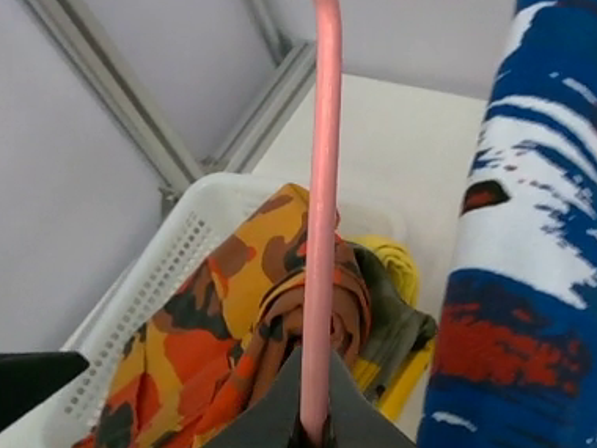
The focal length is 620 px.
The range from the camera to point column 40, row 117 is 0.676 m.
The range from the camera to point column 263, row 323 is 0.359 m.
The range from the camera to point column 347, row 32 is 0.836 m.
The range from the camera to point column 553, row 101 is 0.187 m.
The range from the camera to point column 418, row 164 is 0.740 m.
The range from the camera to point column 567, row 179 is 0.179 m.
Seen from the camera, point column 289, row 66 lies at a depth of 0.889 m.
